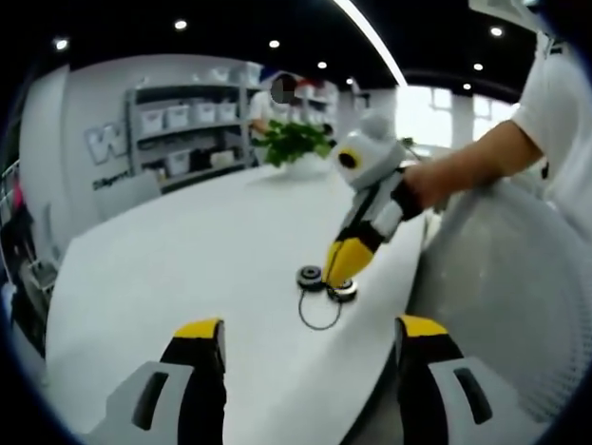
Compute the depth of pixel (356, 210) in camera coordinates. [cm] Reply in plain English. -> Seen from the camera, pixel (356, 210) lies at a depth of 22.6 cm.
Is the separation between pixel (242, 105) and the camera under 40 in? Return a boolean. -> false
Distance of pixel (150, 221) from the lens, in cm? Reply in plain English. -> The camera is separated from pixel (150, 221) by 61.0 cm.
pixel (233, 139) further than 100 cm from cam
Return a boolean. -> true
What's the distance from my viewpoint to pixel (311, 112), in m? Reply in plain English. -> From the viewpoint of this photo, pixel (311, 112) is 3.643 m away.
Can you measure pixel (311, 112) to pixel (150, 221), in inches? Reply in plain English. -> Going straight from pixel (311, 112) to pixel (150, 221) covers 151.0 in.
